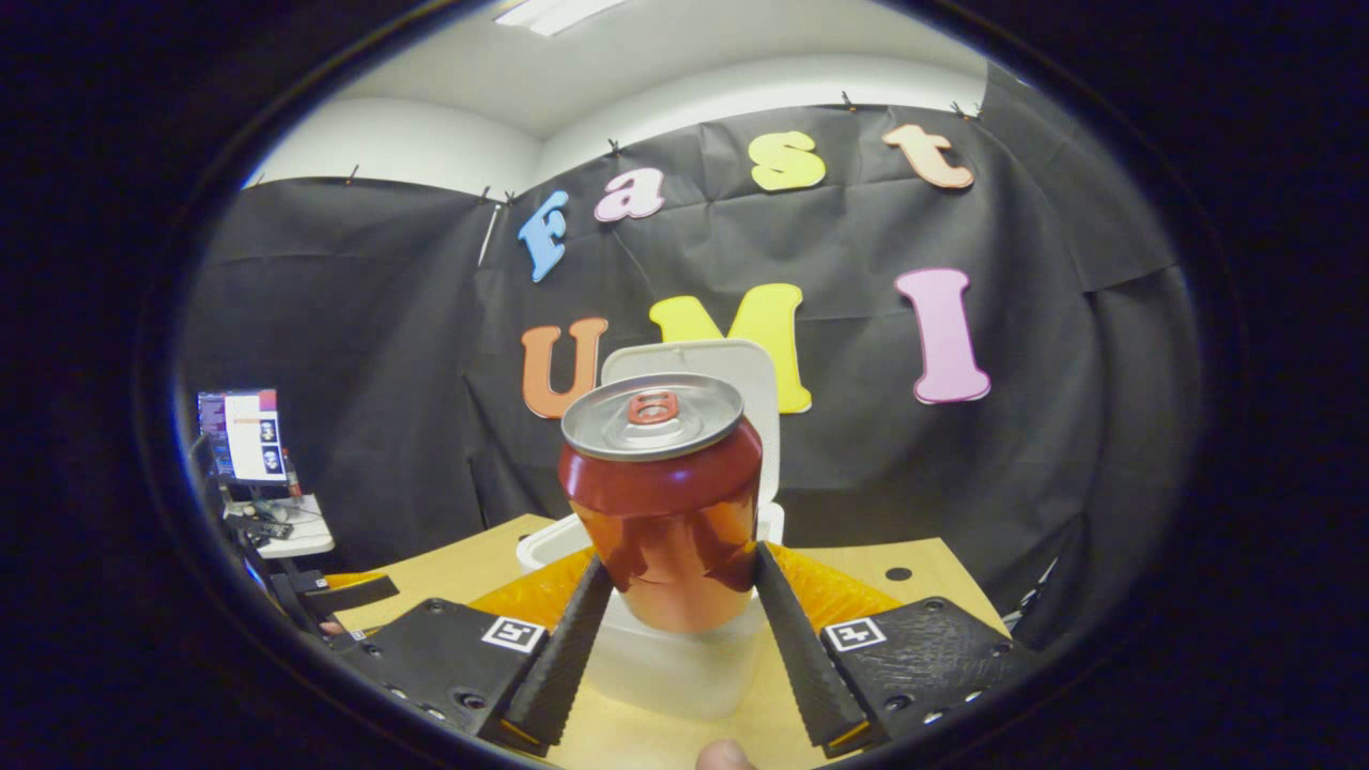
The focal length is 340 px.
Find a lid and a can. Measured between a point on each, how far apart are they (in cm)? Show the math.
Lid: pixel (648, 418), depth ≈ 9.2 cm
Can: pixel (658, 472), depth ≈ 8.1 cm
Offset across the image ≈ 1.4 cm
Depth offset = 9.2 - 8.1 = 1.1 cm
Distance = √(offset across the image² + depth offset²) = √(1.4² + 1.1²) = 1.8 cm
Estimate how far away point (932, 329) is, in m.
0.519
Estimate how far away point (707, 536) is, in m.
0.087
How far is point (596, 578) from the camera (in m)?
0.108
